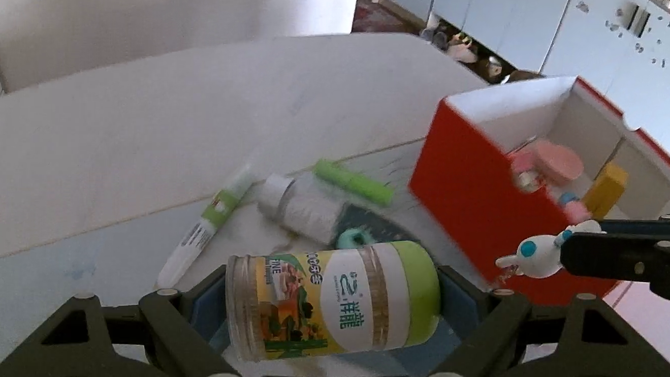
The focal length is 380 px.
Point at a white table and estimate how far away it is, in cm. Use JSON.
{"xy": [111, 147], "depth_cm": 35.3}
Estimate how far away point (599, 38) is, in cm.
147.7
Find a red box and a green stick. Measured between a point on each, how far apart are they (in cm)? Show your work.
Red box: pixel (472, 208), depth ~ 30.8 cm
Green stick: pixel (355, 182), depth ~ 35.4 cm
Offset in the image plane ~ 9.9 cm
Depth offset = 35.4 - 30.8 = 4.6 cm
Total distance = sqrt(offset in the image plane**2 + depth offset**2) = sqrt(9.9**2 + 4.6**2) = 10.9 cm
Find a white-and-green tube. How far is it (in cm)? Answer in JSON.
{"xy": [208, 218], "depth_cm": 29.3}
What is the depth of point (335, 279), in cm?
13.0
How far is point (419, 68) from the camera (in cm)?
56.9
